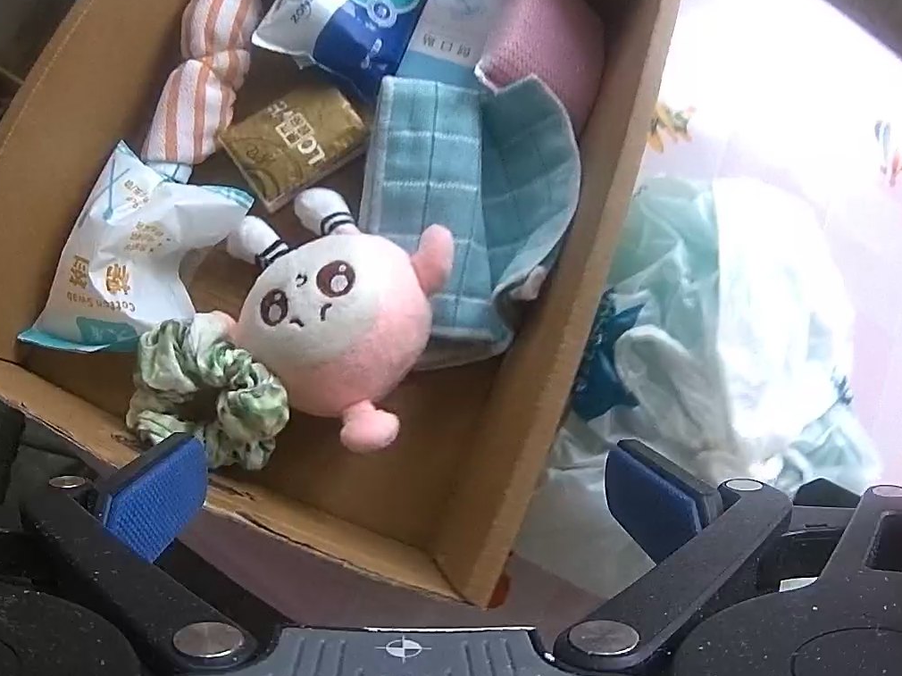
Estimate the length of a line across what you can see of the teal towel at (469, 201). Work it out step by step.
Physical size ≈ 15.2 cm
Endpoints: (469, 87), (470, 361)
Apparent size = √((470 − 469)² + (361 − 87)²) = 274 px
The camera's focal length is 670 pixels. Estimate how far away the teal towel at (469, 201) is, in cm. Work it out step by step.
Distance from the camera = focal length × physical size ÷ apparent size = 670 × 15.2 ÷ 274 = 37.2 cm
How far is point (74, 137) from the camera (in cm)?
31.9
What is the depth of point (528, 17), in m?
0.352
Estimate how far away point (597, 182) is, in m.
0.306
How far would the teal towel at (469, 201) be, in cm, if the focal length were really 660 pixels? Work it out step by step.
Distance from the camera = focal length × physical size ÷ apparent size = 660 × 15.2 ÷ 274 = 36.6 cm
